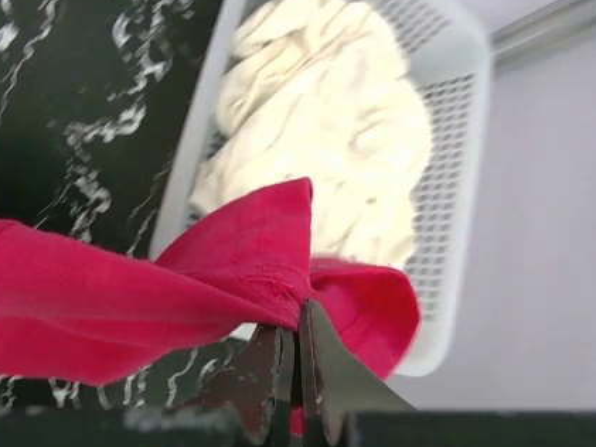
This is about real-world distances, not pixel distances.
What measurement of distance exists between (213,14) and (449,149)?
9.95 inches

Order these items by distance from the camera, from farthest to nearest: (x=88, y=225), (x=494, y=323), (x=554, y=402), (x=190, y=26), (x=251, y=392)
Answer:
(x=190, y=26) > (x=494, y=323) > (x=88, y=225) > (x=554, y=402) > (x=251, y=392)

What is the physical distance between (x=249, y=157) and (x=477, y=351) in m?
0.252

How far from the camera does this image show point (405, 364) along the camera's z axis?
0.451 metres

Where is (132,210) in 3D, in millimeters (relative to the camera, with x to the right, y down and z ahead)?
(-133, -11, 447)

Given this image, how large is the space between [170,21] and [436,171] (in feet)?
0.912

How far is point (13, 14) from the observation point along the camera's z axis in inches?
16.52

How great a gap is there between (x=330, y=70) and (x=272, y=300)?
393 mm

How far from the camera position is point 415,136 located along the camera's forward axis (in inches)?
20.90

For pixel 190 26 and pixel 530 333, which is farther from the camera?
pixel 190 26

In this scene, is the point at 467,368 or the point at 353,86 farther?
the point at 353,86

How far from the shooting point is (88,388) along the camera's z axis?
0.413 metres

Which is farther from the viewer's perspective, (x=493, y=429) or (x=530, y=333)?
(x=530, y=333)

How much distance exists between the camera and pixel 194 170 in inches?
14.53

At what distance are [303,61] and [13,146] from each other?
0.250m

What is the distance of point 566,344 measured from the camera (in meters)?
0.400

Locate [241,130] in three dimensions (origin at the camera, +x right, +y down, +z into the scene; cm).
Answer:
(-4.8, -7.8, 46.9)

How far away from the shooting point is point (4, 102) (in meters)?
0.409

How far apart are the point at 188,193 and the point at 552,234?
288 mm

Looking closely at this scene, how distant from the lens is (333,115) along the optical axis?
49.6 cm

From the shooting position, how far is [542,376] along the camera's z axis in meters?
0.407

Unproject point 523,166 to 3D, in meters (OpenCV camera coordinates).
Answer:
(0.201, -0.051, 0.492)

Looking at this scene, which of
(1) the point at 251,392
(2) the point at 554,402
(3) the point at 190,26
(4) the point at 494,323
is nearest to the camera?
(1) the point at 251,392
